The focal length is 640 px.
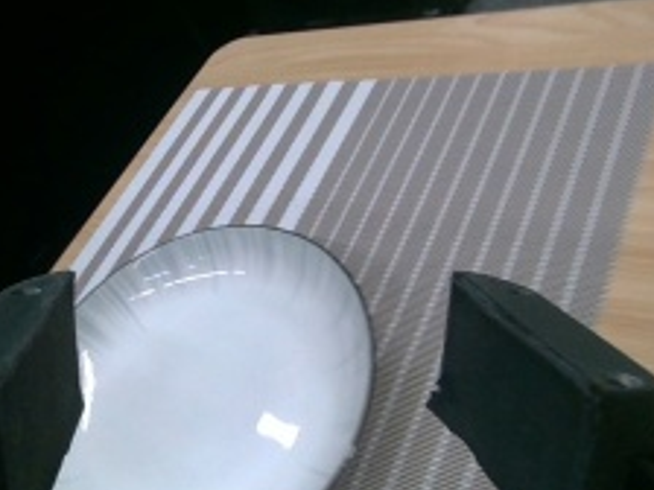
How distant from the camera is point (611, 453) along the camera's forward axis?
7.7 cm

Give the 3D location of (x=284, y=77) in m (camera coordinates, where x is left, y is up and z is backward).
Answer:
(0.031, 0.117, -0.451)

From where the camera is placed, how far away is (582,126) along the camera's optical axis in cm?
33.0

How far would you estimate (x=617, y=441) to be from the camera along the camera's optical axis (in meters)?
0.077

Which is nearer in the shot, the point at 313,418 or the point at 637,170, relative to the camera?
the point at 313,418

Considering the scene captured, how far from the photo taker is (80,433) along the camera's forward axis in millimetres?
306

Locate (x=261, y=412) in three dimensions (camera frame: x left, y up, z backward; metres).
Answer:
(0.029, -0.074, -0.275)

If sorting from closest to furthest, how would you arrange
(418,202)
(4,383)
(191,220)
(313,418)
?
(4,383), (313,418), (418,202), (191,220)

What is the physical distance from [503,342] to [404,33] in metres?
0.373

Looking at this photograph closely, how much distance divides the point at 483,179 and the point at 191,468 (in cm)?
19.5

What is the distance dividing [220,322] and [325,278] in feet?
0.215

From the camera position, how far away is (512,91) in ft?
1.191

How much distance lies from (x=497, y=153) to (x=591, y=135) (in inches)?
1.59

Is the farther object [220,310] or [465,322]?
[220,310]

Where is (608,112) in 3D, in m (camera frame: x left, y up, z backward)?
(-0.130, 0.062, -0.331)

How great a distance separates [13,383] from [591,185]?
285 mm

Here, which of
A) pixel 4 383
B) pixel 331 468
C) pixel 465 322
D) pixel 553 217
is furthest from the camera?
pixel 553 217

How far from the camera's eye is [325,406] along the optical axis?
10.24 inches

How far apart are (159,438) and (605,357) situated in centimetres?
24.7

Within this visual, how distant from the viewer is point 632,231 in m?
0.285

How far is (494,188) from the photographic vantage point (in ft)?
1.059

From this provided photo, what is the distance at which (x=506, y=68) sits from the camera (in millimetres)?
378

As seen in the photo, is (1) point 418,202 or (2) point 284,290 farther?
(1) point 418,202
